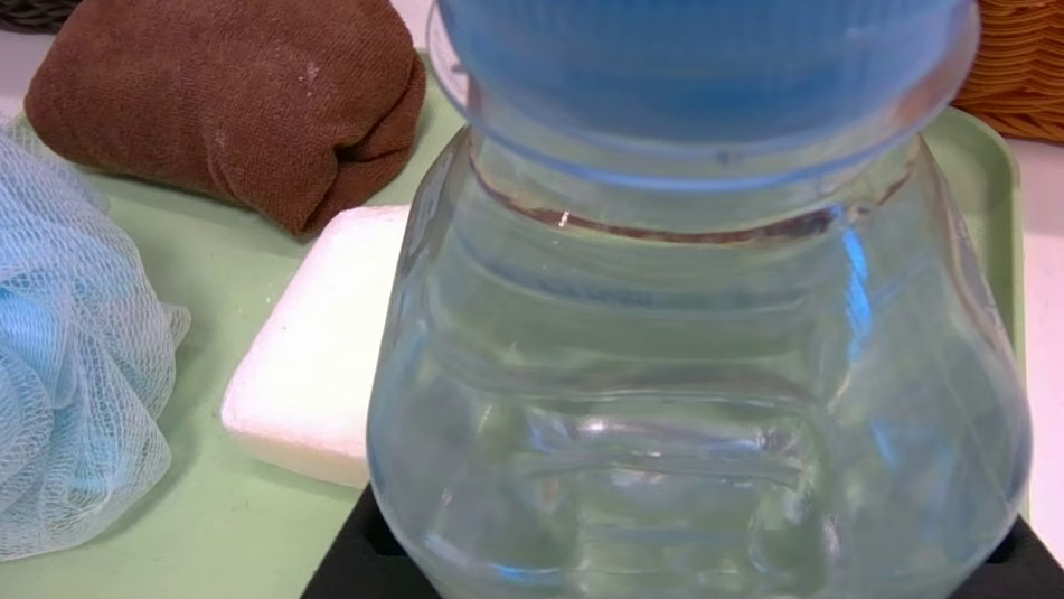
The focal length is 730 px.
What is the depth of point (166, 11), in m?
0.245
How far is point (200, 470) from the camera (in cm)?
20.8
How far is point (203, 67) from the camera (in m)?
0.234
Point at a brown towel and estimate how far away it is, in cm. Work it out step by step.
Pixel: (229, 86)
Edges: (67, 22), (414, 137)
Size in the image = sqrt((414 - 67)^2 + (137 - 22)^2) = 366 px
Real size: about 12.6 cm
Depth = focal length * real size / size in the image = 730 * 12.6 / 366 = 25.1 cm
